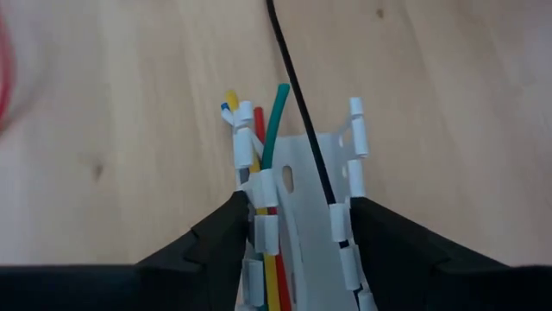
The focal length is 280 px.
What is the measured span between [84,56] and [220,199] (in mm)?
108

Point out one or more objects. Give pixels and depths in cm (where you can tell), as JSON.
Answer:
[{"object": "thin black wire", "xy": [297, 91]}, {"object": "slotted white channel", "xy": [301, 199], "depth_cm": 13.9}, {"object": "cables", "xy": [269, 145]}]

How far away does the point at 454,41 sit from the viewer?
157 millimetres

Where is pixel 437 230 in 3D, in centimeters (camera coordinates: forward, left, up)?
(13.4, -7.7, -3.5)

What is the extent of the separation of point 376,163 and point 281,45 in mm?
82

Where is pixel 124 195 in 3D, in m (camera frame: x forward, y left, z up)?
(0.135, 0.075, -0.018)

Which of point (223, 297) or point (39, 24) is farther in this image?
point (39, 24)

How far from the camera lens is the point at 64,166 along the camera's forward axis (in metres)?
0.137

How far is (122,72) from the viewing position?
0.486 feet

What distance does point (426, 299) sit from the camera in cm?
6.2

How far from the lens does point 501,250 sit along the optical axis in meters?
0.132

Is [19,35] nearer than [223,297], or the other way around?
[223,297]

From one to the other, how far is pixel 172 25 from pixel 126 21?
0.086ft

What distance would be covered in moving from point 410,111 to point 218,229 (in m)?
0.121

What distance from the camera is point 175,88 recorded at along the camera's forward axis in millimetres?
147

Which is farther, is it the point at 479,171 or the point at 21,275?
the point at 479,171

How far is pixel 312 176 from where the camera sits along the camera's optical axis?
14.1cm

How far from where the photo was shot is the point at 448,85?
0.151 metres
